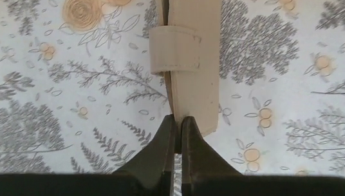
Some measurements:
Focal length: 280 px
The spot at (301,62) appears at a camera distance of 8.5 in.
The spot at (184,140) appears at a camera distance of 4.3 in.
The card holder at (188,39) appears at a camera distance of 5.4 in.
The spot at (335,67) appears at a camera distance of 8.3 in.
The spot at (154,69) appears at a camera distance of 5.4 in.
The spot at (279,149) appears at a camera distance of 8.8 in.
